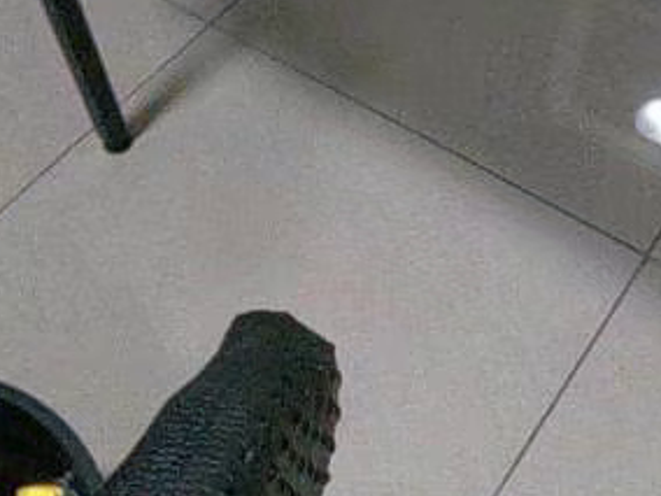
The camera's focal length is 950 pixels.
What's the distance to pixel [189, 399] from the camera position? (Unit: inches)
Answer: Approx. 3.1 inches
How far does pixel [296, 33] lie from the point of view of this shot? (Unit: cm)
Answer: Approx. 101.8 centimetres
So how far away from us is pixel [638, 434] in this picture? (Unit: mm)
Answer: Approx. 763 millimetres
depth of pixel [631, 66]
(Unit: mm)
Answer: Approx. 965 millimetres
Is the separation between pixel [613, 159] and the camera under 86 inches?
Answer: Yes
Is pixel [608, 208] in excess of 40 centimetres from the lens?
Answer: Yes
